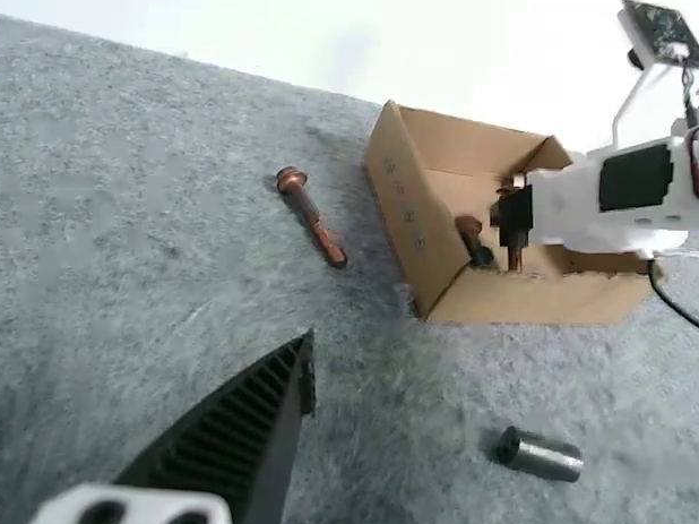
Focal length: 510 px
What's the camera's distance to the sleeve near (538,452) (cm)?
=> 23.1 cm
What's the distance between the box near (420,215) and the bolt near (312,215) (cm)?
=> 6.4 cm
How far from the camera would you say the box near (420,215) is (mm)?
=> 293 mm
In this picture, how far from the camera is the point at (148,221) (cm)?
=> 27.0 cm
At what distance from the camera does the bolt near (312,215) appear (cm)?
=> 30.6 cm
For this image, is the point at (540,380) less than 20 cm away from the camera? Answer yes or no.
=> no
